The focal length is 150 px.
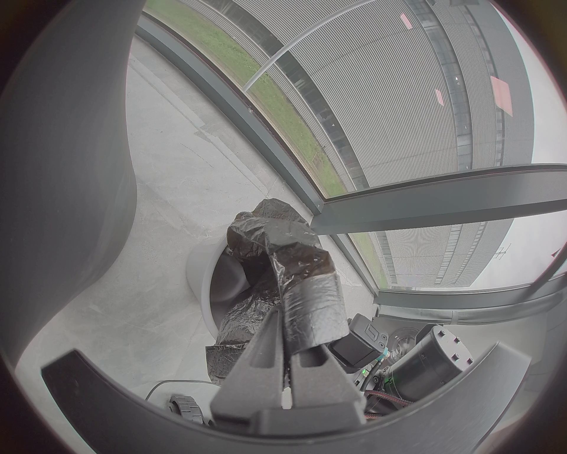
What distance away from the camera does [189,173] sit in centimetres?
35.3

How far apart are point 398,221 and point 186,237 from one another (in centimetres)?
64.3

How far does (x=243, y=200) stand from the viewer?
47.1 centimetres

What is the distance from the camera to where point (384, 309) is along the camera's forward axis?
5.050 ft

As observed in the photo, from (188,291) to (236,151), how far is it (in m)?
0.44

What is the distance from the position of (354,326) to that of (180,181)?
440mm

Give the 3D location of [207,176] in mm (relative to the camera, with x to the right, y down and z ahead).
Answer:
(-211, -142, 388)

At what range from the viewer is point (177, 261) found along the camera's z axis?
32.1cm

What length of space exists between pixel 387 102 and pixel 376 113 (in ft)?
0.17

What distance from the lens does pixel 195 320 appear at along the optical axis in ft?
1.08

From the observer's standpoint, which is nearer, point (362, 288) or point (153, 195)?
point (153, 195)

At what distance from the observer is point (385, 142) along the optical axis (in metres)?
0.41

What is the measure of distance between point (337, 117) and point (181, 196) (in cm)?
51.1

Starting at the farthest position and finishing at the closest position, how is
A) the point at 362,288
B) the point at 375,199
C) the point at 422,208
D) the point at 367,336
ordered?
the point at 362,288, the point at 375,199, the point at 422,208, the point at 367,336

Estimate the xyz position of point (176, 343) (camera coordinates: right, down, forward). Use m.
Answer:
(-0.273, 0.294, 0.281)

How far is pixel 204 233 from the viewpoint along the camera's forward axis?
37.5 centimetres

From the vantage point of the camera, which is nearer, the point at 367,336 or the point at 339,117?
the point at 367,336

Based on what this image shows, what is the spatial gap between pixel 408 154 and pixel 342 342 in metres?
0.58

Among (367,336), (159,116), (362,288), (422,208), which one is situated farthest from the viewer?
(362,288)

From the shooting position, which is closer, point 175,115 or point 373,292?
point 175,115

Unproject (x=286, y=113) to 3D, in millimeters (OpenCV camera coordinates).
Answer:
(13, -393, 451)

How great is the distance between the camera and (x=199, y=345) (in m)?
0.32

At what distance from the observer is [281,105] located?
0.43m
